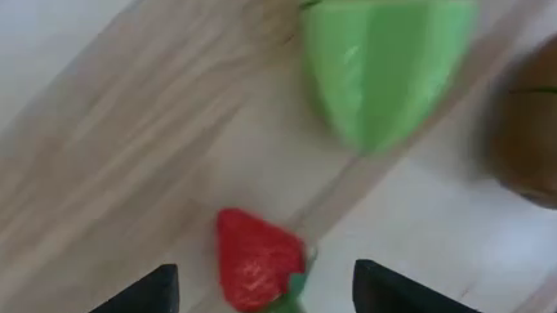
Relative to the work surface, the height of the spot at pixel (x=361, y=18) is 3.1 cm.
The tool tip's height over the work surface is 4.5 cm.
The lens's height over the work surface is 14.0 cm.
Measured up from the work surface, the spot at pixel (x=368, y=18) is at 3.2 cm.
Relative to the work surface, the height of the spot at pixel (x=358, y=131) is 2.2 cm.
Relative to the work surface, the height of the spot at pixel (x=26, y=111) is 0.0 cm.
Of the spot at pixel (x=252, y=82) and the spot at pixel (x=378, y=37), the spot at pixel (x=378, y=37) is higher.
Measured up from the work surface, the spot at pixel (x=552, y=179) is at 3.5 cm.
